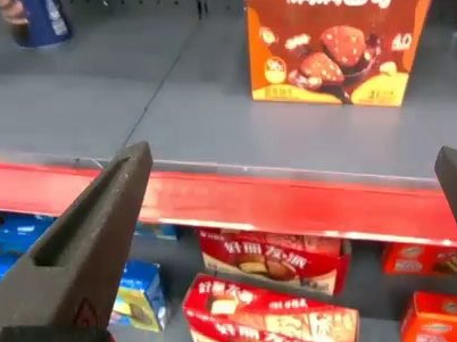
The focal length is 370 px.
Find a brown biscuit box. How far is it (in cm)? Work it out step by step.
Location: (335, 13)
Opposite edges: (249, 34), (420, 34)
Size in the image = 420 − 249 = 171 px
True size ≈ 13.2 cm
Depth = focal length × true size / size in the image = 370 × 13.2 / 171 = 28.6 cm
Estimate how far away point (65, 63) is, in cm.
39.8
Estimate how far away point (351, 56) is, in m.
0.301
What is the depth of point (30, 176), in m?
0.286
